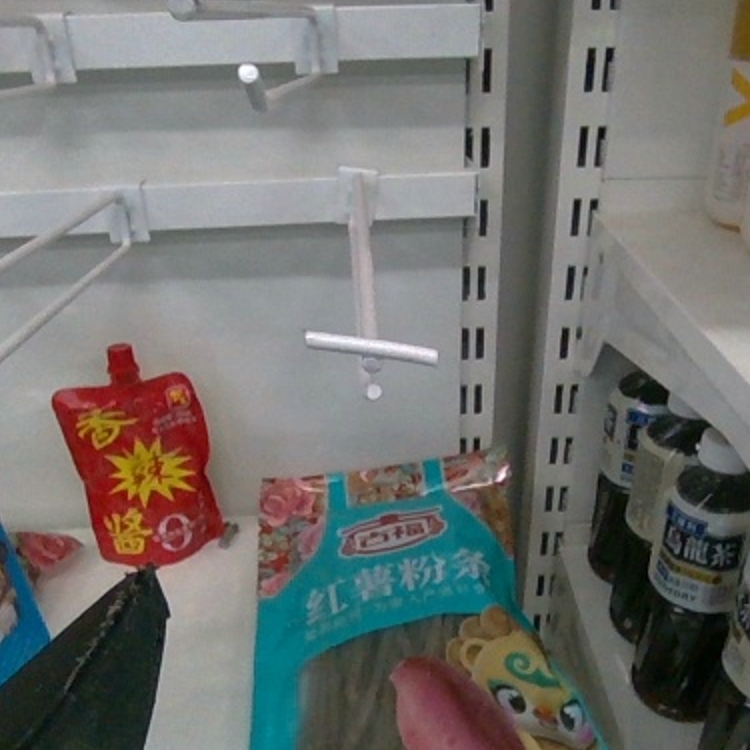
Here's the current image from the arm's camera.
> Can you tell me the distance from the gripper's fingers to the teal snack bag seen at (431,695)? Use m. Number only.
0.356
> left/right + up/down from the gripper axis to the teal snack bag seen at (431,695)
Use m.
right 0.002; down 0.277
